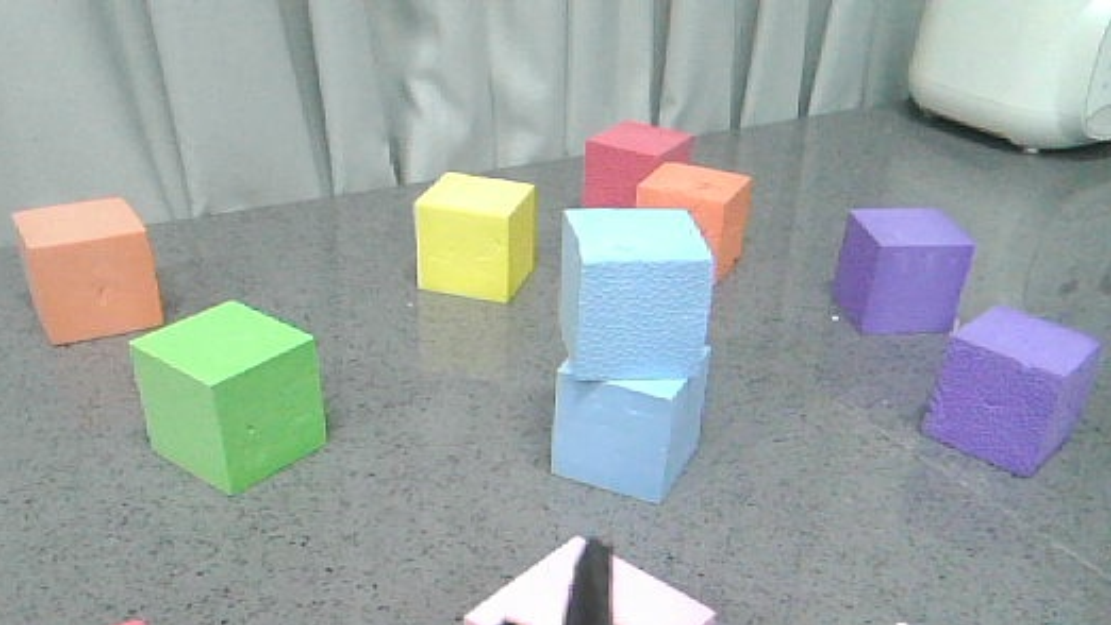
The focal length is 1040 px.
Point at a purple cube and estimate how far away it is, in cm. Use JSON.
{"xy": [1016, 381], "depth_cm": 52.1}
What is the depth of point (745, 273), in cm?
73.5
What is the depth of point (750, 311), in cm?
68.4
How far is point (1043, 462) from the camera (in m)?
0.55
